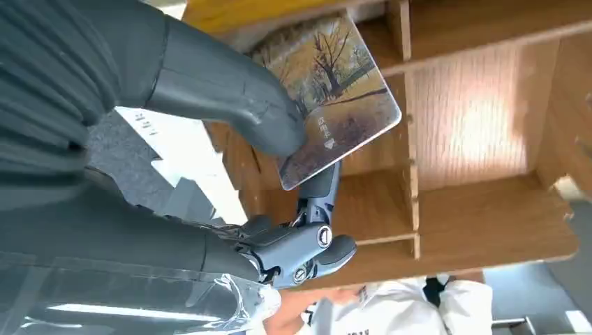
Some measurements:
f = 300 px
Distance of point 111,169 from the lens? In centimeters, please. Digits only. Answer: 152.9
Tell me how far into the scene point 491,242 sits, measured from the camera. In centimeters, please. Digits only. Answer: 23.1
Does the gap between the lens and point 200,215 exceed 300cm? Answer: no
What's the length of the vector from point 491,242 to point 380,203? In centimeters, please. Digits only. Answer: 8.8
